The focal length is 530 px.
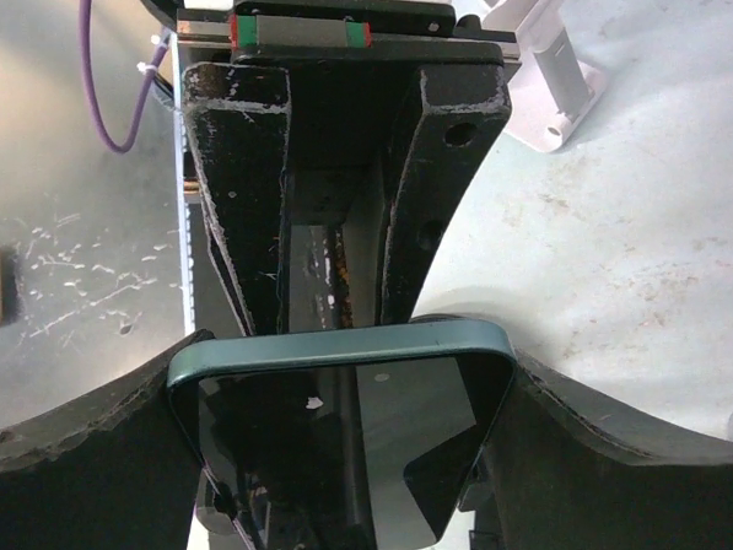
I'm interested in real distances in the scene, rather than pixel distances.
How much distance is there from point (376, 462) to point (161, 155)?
0.409 meters

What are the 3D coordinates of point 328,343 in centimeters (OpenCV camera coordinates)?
(-0.7, 1.3, 10.1)

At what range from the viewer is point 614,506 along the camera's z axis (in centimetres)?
7.0

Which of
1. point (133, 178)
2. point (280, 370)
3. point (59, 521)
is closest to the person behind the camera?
point (59, 521)

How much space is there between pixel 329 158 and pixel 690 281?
0.926ft

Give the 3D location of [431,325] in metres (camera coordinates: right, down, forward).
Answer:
(0.012, 0.010, 0.103)

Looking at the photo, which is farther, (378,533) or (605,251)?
(605,251)

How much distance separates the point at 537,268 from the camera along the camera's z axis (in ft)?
1.172

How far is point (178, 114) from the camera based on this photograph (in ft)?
1.520

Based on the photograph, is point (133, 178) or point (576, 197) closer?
point (576, 197)

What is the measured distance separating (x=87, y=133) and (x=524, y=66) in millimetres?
395

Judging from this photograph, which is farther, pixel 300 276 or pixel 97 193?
pixel 97 193

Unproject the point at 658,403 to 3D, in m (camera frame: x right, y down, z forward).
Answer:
(0.176, 0.078, 0.324)

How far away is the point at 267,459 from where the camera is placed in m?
0.123

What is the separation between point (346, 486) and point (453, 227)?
266 mm

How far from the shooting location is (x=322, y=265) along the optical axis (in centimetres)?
40.0

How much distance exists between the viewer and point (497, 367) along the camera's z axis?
0.349 ft

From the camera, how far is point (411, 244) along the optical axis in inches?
5.70

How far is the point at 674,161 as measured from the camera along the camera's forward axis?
343mm

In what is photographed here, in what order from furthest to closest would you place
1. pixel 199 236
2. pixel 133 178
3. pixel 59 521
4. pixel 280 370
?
1. pixel 133 178
2. pixel 199 236
3. pixel 280 370
4. pixel 59 521

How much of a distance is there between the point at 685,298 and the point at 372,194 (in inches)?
10.47

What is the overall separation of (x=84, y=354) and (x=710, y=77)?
51.7 cm

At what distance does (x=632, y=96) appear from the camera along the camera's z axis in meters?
0.357
